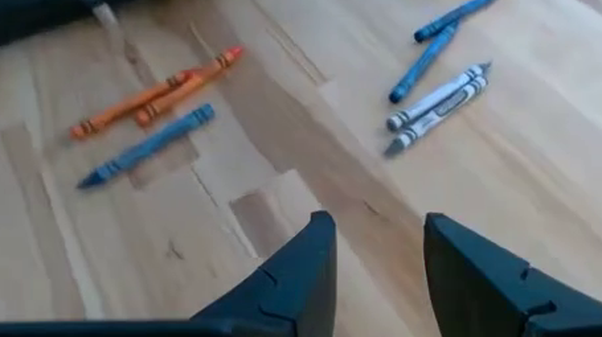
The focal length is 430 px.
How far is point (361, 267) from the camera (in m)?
0.23
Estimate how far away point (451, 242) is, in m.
0.09
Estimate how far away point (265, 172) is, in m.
0.26
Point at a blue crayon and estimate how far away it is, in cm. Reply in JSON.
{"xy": [200, 115], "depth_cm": 27.9}
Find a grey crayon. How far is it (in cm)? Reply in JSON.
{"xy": [445, 110], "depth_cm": 27.8}
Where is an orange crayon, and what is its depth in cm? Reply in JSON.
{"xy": [162, 105], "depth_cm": 28.4}
